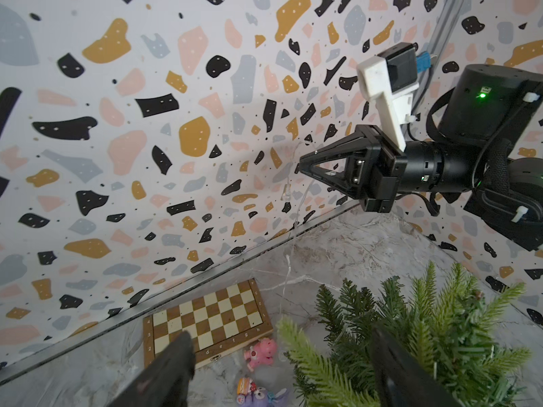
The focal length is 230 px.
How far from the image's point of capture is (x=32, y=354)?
0.440 metres

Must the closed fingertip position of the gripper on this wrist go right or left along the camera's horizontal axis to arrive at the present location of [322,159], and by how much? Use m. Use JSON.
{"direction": "right", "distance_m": 0.054}

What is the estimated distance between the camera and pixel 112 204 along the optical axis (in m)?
0.375

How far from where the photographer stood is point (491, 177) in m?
0.211

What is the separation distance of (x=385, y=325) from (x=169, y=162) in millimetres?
378

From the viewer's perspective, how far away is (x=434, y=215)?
0.693 m

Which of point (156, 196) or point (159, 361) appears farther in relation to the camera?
point (156, 196)

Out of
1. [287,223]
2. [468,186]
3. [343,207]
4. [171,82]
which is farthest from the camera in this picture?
[343,207]

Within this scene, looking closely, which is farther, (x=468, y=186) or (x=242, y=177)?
(x=242, y=177)

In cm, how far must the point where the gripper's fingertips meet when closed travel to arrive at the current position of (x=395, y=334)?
18.1

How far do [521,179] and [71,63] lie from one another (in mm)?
476

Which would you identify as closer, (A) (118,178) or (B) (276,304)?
(A) (118,178)

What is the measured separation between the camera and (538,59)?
439mm

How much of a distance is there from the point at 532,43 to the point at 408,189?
0.504 meters

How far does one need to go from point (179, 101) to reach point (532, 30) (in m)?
0.683

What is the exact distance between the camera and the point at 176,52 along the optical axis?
31.6 centimetres

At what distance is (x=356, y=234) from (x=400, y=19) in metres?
0.503

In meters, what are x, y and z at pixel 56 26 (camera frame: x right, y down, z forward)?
(-0.215, -0.167, 0.249)

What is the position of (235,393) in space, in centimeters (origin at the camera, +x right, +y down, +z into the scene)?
(-6.4, 32.4, 40.9)

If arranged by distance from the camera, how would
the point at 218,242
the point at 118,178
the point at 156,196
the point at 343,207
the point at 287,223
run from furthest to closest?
the point at 343,207 → the point at 287,223 → the point at 218,242 → the point at 156,196 → the point at 118,178

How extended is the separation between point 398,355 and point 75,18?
1.235ft

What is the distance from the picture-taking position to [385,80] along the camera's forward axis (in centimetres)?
20.5

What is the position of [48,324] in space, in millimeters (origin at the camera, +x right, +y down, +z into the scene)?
(-396, 201, 422)

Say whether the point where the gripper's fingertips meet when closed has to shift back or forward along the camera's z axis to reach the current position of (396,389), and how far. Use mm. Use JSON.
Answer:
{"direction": "back", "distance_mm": 24}

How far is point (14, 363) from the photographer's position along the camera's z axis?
426mm

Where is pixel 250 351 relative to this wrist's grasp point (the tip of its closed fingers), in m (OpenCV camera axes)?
(-0.046, 0.216, 0.345)

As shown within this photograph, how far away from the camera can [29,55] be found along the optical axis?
0.817ft
